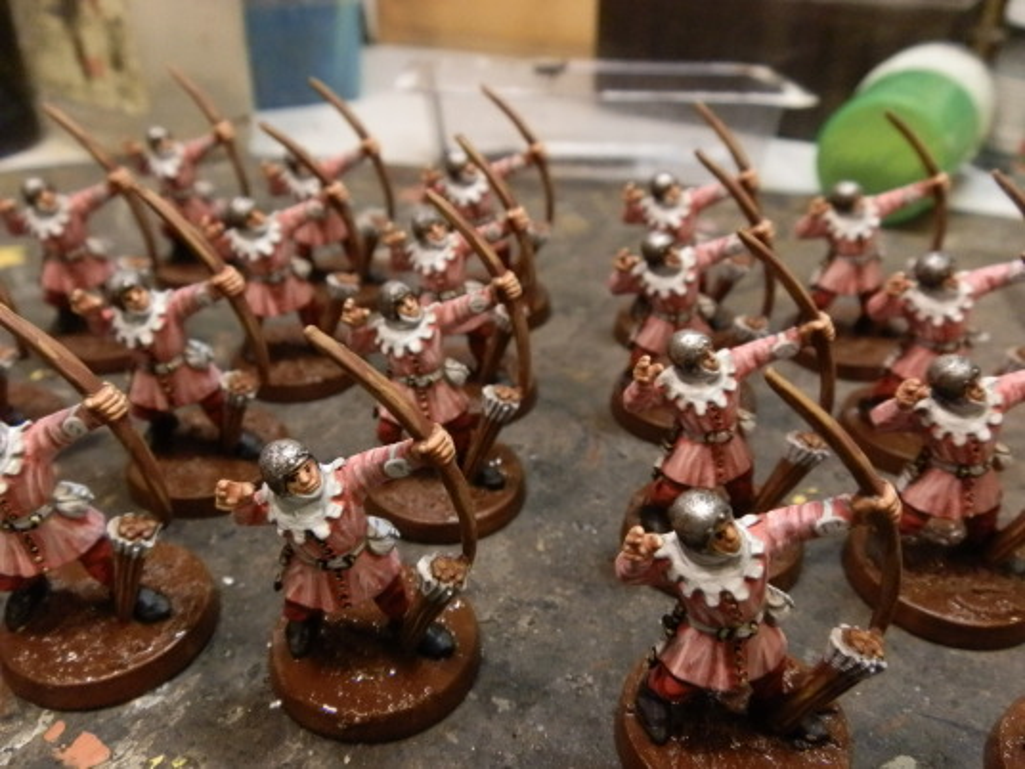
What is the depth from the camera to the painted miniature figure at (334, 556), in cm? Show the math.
Edge pixels: (440, 426), (293, 656)
Actual size parallel to the image plane ~ 2.9 cm
Apparent size = sqrt((440 - 293)**2 + (656 - 426)**2) = 273 px
Focal length ~ 830 px
Depth = focal length * actual size / apparent size = 830 * 2.9 / 273 = 8.8 cm
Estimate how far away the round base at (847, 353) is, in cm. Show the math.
Edge pixels: (793, 359), (898, 341)
Actual size parallel to the image plane ~ 2.2 cm
Apparent size = sqrt((898 - 793)**2 + (359 - 341)**2) = 107 px
Depth = focal length * actual size / apparent size = 830 * 2.2 / 107 = 17.1 cm
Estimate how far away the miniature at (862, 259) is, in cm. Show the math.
Edge pixels: (946, 175), (858, 325)
Actual size parallel to the image plane ~ 3.2 cm
Apparent size = sqrt((946 - 858)**2 + (325 - 175)**2) = 174 px
Depth = focal length * actual size / apparent size = 830 * 3.2 / 174 = 15.3 cm
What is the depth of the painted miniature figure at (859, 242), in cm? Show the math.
Edge pixels: (946, 175), (858, 325)
Actual size parallel to the image plane ~ 3.2 cm
Apparent size = sqrt((946 - 858)**2 + (325 - 175)**2) = 174 px
Depth = focal length * actual size / apparent size = 830 * 3.2 / 174 = 15.3 cm
